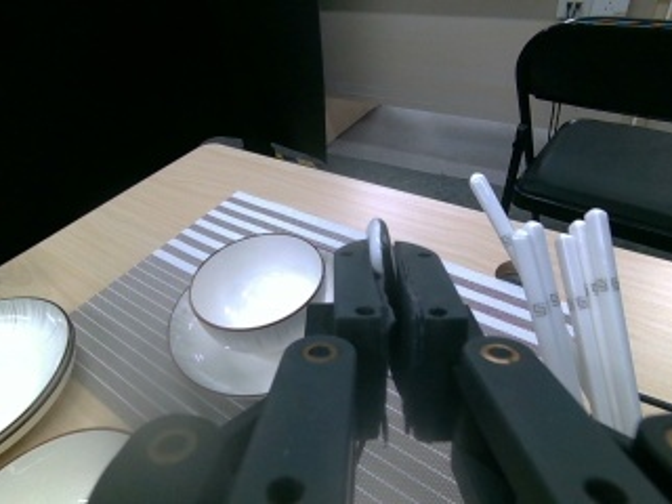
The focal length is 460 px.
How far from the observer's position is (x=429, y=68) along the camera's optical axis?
1608 mm

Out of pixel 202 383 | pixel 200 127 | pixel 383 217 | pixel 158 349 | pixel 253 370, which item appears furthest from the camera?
pixel 200 127

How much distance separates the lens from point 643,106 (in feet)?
2.51

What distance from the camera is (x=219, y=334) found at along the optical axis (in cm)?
34.8

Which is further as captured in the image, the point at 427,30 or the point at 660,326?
the point at 427,30

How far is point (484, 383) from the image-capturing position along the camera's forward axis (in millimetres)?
64

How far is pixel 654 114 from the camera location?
2.513 feet

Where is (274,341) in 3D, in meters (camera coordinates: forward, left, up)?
(0.349, 0.047, -0.068)

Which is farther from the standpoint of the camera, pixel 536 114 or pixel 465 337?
pixel 536 114

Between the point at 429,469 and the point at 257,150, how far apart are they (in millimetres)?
1704

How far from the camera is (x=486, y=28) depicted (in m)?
1.42

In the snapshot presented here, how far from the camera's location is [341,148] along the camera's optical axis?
6.920ft

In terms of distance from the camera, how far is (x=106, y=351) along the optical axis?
43.9 cm

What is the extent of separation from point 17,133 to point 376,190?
114.4cm

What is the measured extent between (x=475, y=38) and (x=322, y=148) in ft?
2.03

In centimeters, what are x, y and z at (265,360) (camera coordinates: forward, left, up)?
(39.5, 6.1, -9.3)

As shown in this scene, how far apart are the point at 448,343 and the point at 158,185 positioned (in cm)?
67.1
